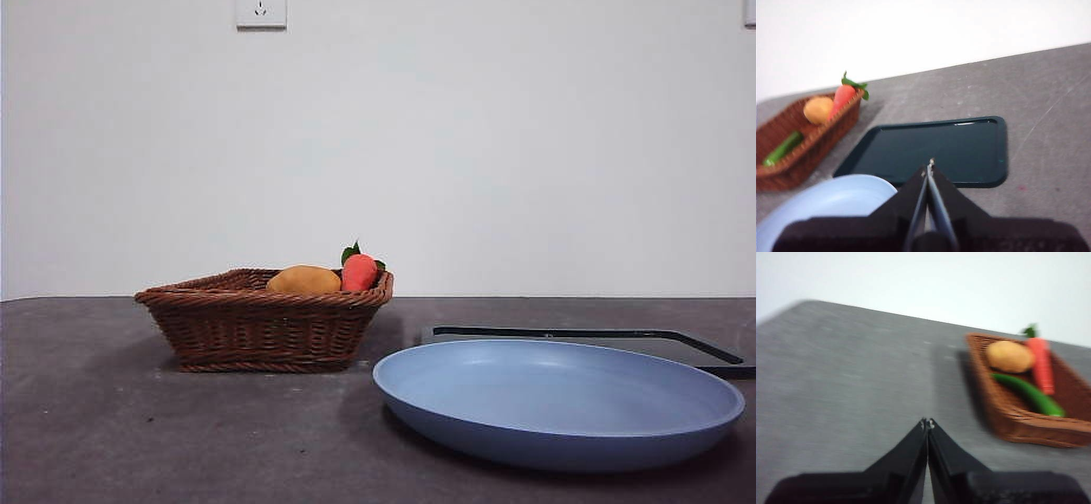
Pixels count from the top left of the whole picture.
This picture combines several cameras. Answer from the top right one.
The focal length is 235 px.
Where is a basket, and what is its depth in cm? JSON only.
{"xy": [814, 144], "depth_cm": 39.2}
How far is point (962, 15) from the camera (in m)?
0.646
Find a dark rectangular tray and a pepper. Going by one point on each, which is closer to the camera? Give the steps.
Dark rectangular tray: pixel (939, 150), depth ≈ 37.6 cm
Pepper: pixel (783, 150), depth ≈ 42.9 cm
Comparison: 37.6 < 42.9
Closer: dark rectangular tray
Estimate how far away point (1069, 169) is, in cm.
28.5
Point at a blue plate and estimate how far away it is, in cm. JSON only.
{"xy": [804, 207], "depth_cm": 32.6}
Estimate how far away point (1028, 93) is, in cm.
46.4
